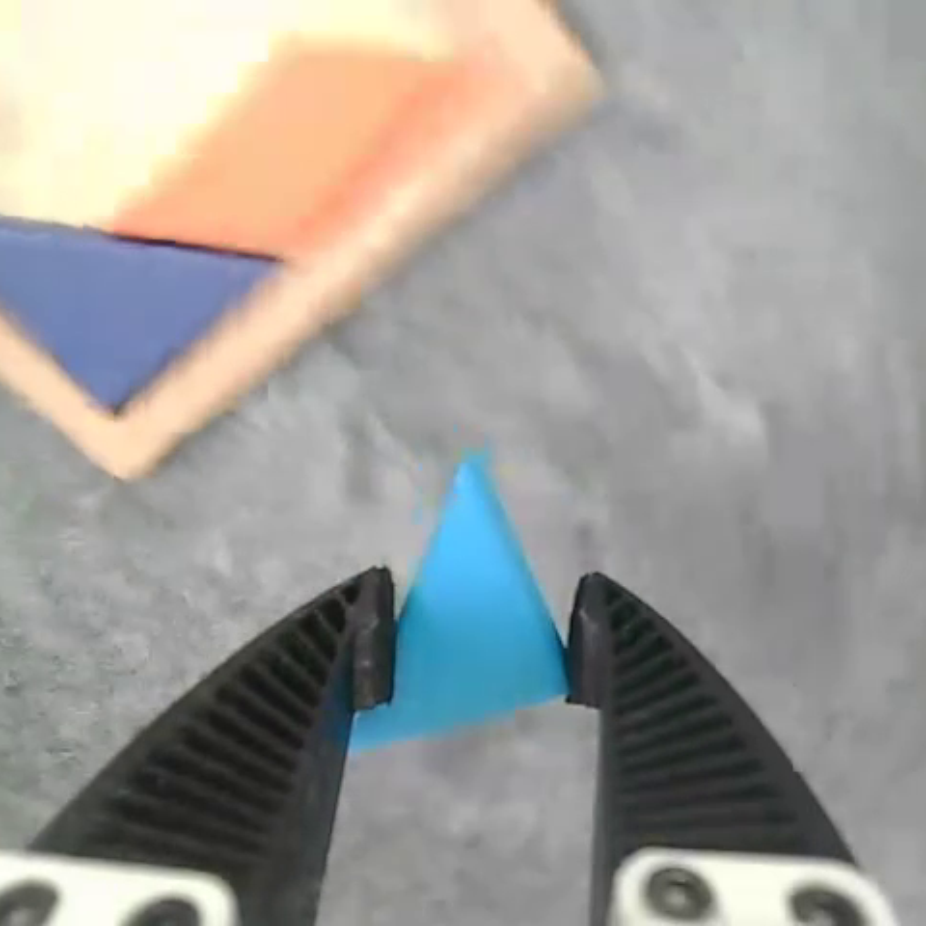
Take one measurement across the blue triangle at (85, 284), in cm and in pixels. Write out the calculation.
Physical size ≈ 2.9 cm
Opposite edges: (71, 375), (94, 232)
Size in pixels = √((94 − 71)² + (375 − 232)²) = 145 px
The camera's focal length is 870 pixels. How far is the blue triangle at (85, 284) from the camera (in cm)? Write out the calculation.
Depth = focal length × physical size ÷ size in pixels = 870 × 2.9 ÷ 145 = 17.4 cm
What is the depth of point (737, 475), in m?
0.190
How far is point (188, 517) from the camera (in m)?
0.192
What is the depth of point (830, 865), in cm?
7.8
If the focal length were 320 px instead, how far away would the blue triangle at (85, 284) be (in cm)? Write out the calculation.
Depth = focal length × physical size ÷ size in pixels = 320 × 2.9 ÷ 145 = 6.4 cm
